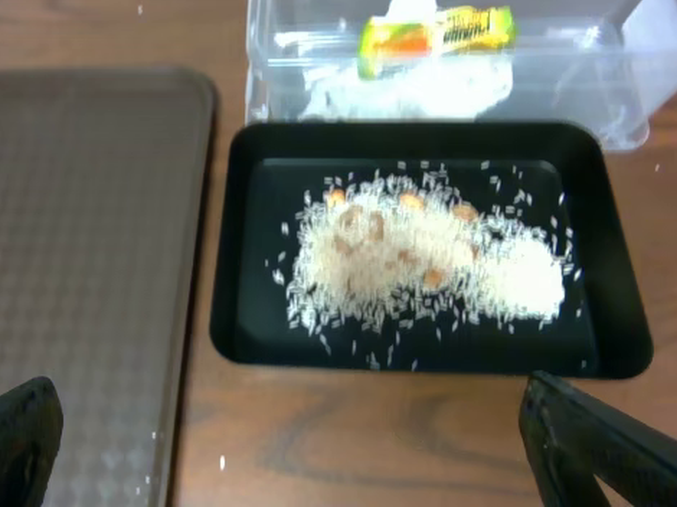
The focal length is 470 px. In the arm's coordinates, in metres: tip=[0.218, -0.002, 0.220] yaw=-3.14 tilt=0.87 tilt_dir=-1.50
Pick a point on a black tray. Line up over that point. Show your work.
Black tray: at (594, 343)
Spot straight below the gripper: (310, 449)
Gap right in the picture ≈ 0.195 m
Gap up in the picture ≈ 0.067 m
Picture right, in the arm's axes = (cos(yaw), sin(yaw)) = (cos(-3.14), sin(-3.14)) = (-1.000, -0.002)
Picture up, in the arm's axes = (-sin(yaw), cos(yaw)) = (0.002, -1.000)
Move = gap right × picture right + gap up × picture up = 0.195 × (-1.000, -0.002) + 0.067 × (0.002, -1.000) = (-0.195, -0.067) m
New position = tip + move = (0.218, -0.002) + (-0.195, -0.067) = (0.023, -0.069) m
Length of the move = √((-0.195)² + (-0.067)²) = 0.206 m
Lined up before the move (within 0.02 m)? 0.206 ≥ 0.02, so no
